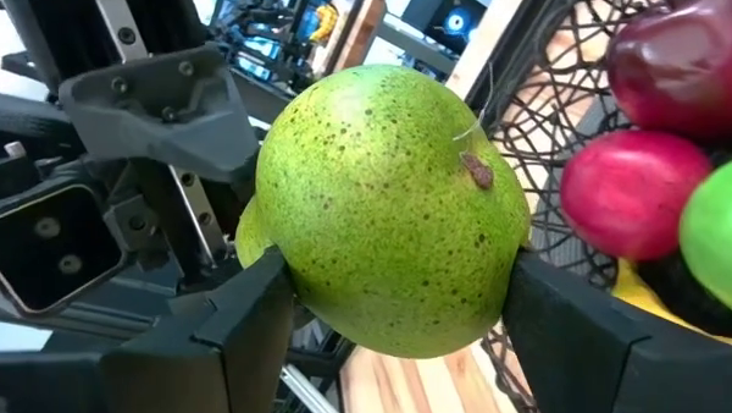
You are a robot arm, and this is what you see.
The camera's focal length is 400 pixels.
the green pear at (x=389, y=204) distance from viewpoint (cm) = 8.6
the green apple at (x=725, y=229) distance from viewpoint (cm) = 17.0
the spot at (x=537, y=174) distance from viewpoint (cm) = 40.1
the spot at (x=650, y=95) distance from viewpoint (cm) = 21.0
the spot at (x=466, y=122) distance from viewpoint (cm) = 10.0
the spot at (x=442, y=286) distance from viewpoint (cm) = 8.9
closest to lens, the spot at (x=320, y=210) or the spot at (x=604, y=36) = spot at (x=320, y=210)
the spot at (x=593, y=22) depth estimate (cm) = 39.1
